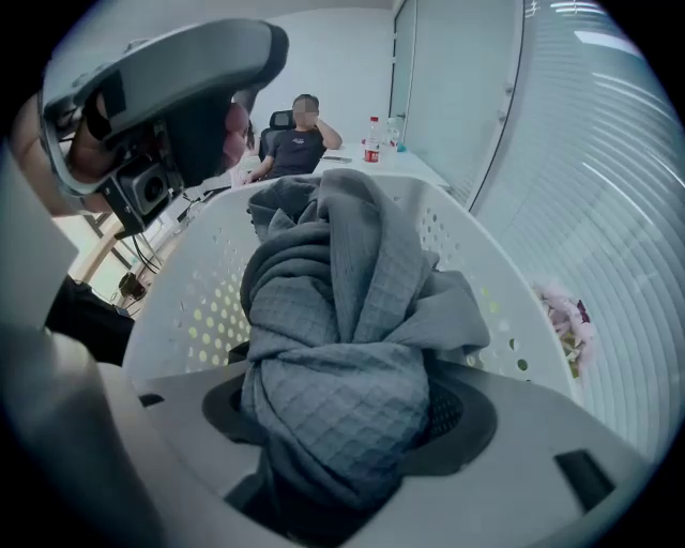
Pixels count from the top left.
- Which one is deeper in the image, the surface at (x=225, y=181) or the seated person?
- the surface at (x=225, y=181)
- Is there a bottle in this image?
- yes
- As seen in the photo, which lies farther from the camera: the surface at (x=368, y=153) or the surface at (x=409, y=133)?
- The surface at (x=409, y=133) is the more distant one.
